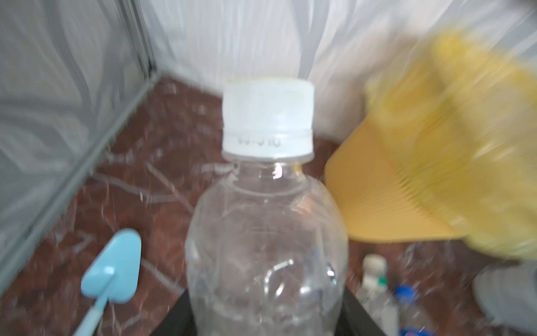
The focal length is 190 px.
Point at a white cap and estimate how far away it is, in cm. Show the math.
Pixel: (373, 264)
Opposite edges: (372, 274), (377, 255)
Apparent size = √((377 - 372)² + (274 - 255)²) = 20 px
Actual size ≈ 3.8 cm
Depth = focal length × actual size / apparent size = 190 × 3.8 / 20 = 36.1 cm
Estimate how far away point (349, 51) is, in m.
0.393
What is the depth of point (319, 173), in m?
0.475
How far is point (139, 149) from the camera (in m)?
0.383
